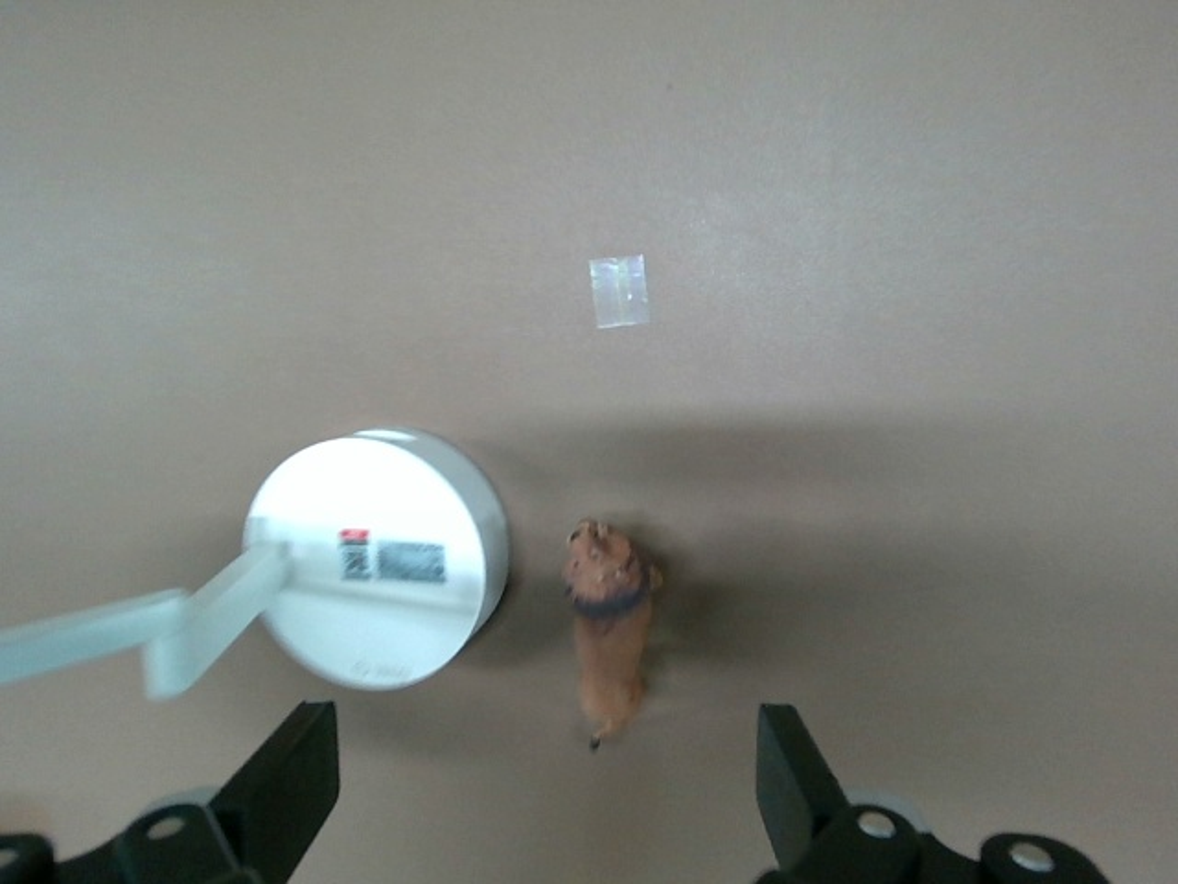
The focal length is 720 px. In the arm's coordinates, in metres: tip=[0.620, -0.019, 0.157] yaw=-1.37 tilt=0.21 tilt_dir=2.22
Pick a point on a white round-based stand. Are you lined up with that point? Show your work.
White round-based stand: at (380, 558)
Spot straight below the gripper: (620, 568)
Offset right in the picture ≈ -0.119 m
Offset up in the picture ≈ -0.016 m
Picture right, in the arm's axes = (cos(yaw), sin(yaw)) = (cos(-1.37), sin(-1.37)) = (0.199, -0.980)
Picture up, in the arm's axes = (-sin(yaw), cos(yaw)) = (0.980, 0.199)
Move = offset right * picture right + offset up * picture up = -0.119 * (0.199, -0.980) + (-0.016) * (0.980, 0.199) = (-0.039, 0.113) m
Goal = tip + move = (0.620, -0.019) + (-0.039, 0.113) = (0.581, 0.094) m
Length of the move = sqrt((-0.039)^2 + 0.113^2) = 0.120 m
Lined up (within 0.02 m)? 0.120 >= 0.02, so no
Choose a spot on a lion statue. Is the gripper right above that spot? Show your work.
Lion statue: at (608, 641)
Spot straight below the gripper: (620, 568)
Offset right in the picture ≈ -0.007 m
Offset up in the picture ≈ -0.032 m
Picture right, in the arm's axes = (cos(yaw), sin(yaw)) = (cos(-1.37), sin(-1.37)) = (0.199, -0.980)
Picture up, in the arm's axes = (-sin(yaw), cos(yaw)) = (0.980, 0.199)
Move = offset right * picture right + offset up * picture up = -0.007 * (0.199, -0.980) + (-0.032) * (0.980, 0.199) = (-0.033, 0.000) m
Goal = tip + move = (0.620, -0.019) + (-0.033, 0.000) = (0.587, -0.019) m
Length of the move = sqrt((-0.033)^2 + 0.000^2) = 0.033 m
Lined up (within 0.02 m)? 0.033 >= 0.02, so no
